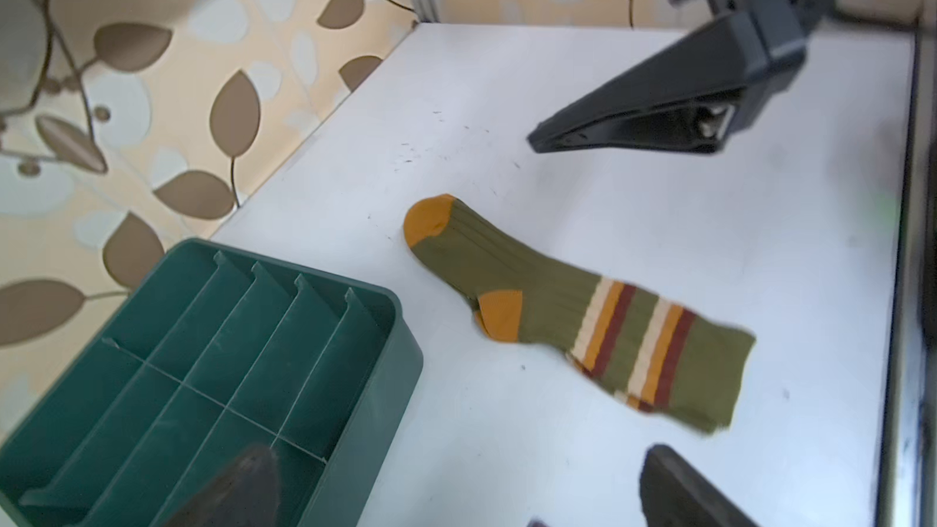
[request] How much further along its pointing direction must the tool tip go to reach the level of the dark green divided tray at x=266, y=372 in metres?
[reply] Roughly 0.192m.
[request] Looking at the image, is the dark green divided tray at x=266, y=372 situated on the gripper's left or right?
[reply] Left.
[request] how much left or right till im lined up with the olive sock at x=659, y=357
Give it in metres.
[reply] 0.153m right.
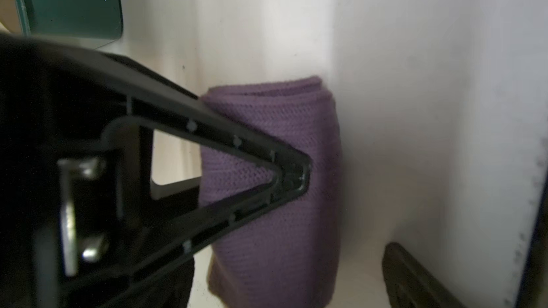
[request] how much left or right till im lined up with the purple knit at x=275, y=261
Give it in metres.
[reply] 0.005m left.
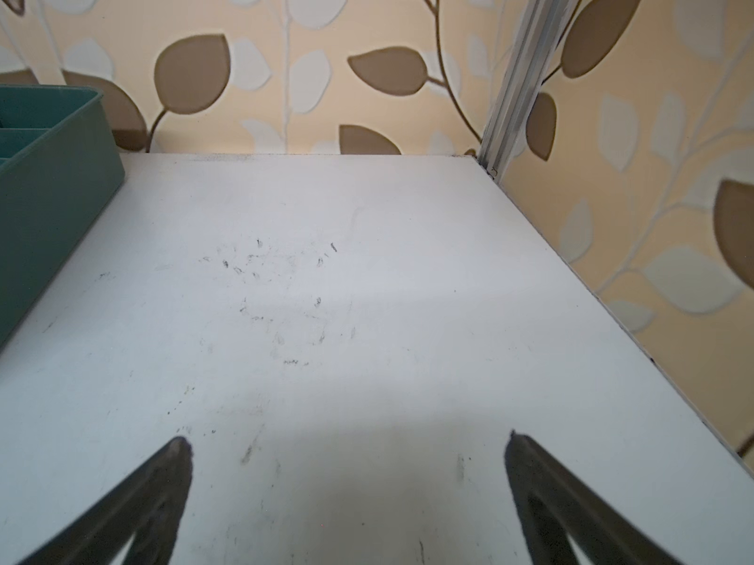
[request] how much left or right till im lined up with the dark green divided tray at x=4, y=165
Give it in metres.
[reply] 0.219m left.
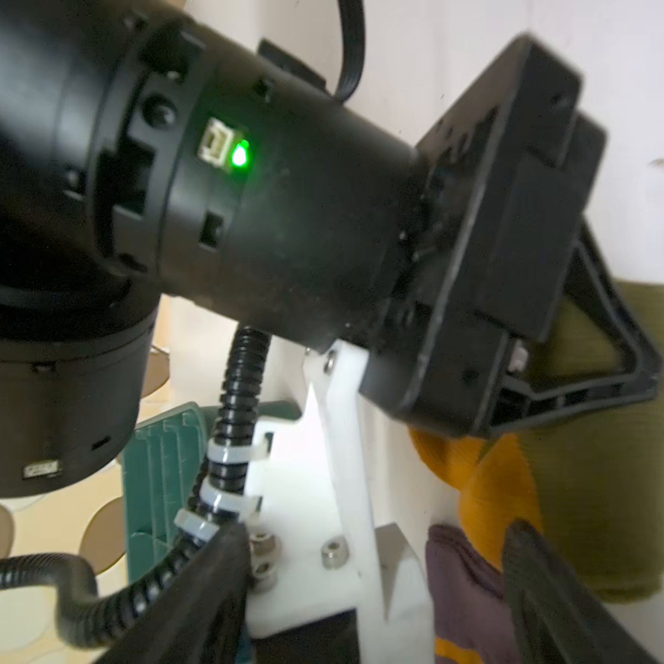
[request] how much left or right till im lined up with the dark green divided tray at x=164, y=452
Give it in metres.
[reply] 0.222m left.
